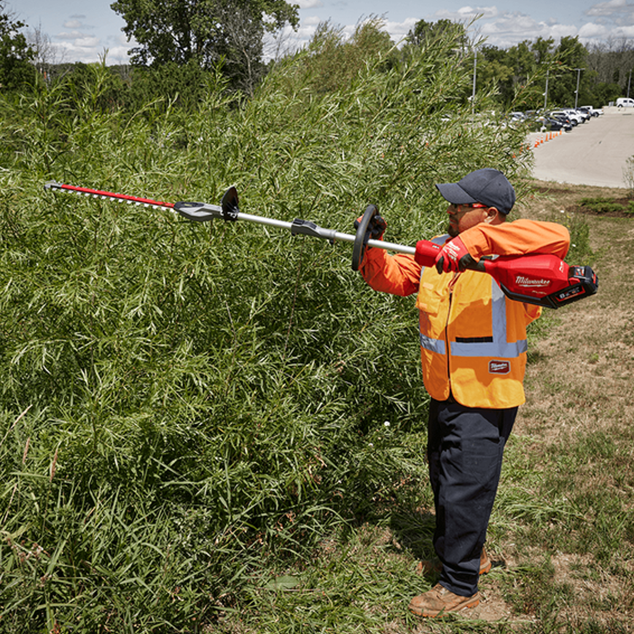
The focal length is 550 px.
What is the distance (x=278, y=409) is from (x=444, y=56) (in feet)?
8.64

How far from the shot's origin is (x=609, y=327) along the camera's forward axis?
6.39m

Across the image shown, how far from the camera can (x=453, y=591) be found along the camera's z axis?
7.97 feet

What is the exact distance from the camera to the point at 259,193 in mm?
2683

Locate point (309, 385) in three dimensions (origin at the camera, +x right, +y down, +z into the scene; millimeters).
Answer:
(-33, 317, 2533)

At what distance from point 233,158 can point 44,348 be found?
131 centimetres

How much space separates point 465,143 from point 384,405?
1874 mm

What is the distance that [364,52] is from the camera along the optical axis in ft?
37.7

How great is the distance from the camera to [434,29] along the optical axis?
3.72m

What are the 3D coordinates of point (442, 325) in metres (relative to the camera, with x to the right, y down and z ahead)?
(0.54, 0.04, 2.37)

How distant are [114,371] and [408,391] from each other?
1.88 metres

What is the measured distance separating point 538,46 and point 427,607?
130 feet

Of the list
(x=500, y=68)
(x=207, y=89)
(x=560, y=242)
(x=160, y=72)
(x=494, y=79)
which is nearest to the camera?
(x=560, y=242)

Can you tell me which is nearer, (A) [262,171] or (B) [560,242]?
(B) [560,242]

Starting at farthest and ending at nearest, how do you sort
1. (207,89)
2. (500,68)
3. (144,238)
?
(500,68)
(207,89)
(144,238)

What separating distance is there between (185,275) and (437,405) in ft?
4.19

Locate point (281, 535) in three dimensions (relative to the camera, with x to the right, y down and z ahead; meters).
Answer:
(-0.16, 0.98, 2.44)

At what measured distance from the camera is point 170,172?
2824 millimetres

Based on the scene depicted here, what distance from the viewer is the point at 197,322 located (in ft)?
8.02

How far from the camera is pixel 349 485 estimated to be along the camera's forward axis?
2838mm

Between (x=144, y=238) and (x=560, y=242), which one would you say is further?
(x=144, y=238)

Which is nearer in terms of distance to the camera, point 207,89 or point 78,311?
point 78,311

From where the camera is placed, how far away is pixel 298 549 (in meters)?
2.62
